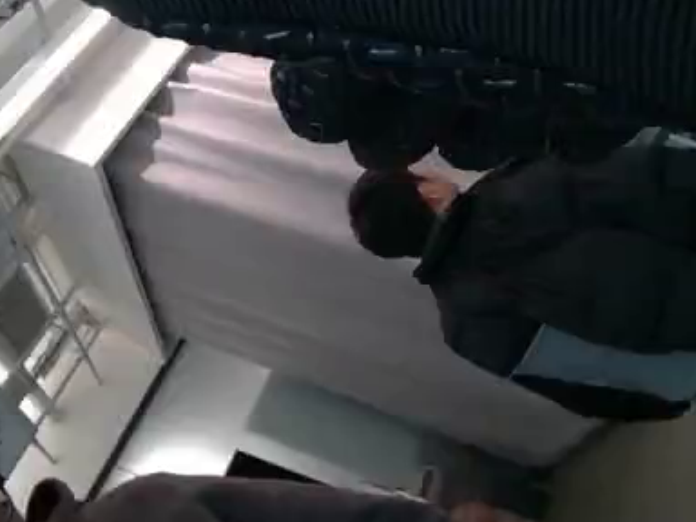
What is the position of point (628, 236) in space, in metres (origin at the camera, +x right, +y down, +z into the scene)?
(0.442, -0.039, 1.123)

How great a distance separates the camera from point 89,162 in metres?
3.103

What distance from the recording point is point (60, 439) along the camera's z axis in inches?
180.01

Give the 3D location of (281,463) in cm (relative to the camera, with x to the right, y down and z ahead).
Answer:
(-39.0, 121.0, 444.1)

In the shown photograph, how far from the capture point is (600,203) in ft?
3.794

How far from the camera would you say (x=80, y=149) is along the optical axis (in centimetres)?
312.6

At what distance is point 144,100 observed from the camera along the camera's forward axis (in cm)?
323.1

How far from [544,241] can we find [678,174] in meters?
0.237

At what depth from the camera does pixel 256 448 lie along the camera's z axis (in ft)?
14.722

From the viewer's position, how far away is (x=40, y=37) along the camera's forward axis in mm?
3106

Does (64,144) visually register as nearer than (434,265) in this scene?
No

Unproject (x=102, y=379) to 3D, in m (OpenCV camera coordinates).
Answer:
(-1.546, 0.747, 4.728)

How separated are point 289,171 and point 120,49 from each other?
99.6 cm

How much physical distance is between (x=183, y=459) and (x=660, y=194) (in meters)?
3.896

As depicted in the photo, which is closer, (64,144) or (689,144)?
(689,144)

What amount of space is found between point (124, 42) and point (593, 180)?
2777 mm

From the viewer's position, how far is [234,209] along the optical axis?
124.51 inches

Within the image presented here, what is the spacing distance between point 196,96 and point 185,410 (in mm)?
2156

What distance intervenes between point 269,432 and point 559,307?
3.590 metres

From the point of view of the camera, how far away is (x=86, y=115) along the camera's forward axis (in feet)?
10.516
